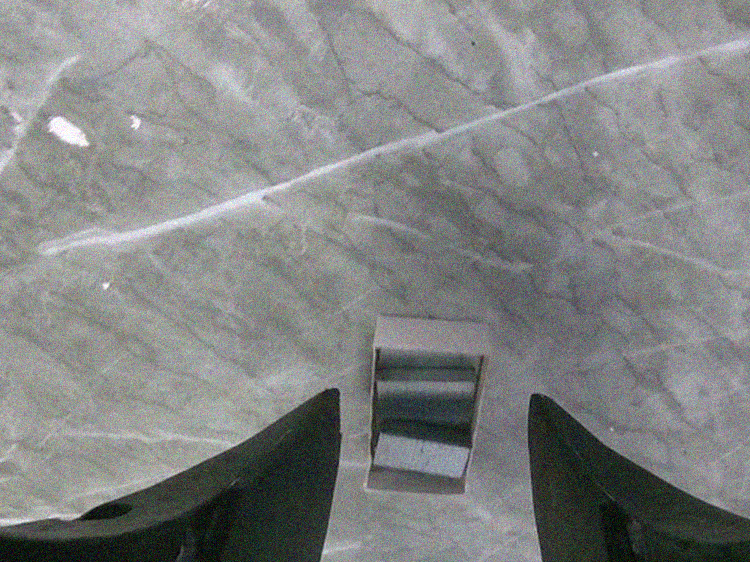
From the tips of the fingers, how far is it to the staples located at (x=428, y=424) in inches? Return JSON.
{"value_in": 0.8}
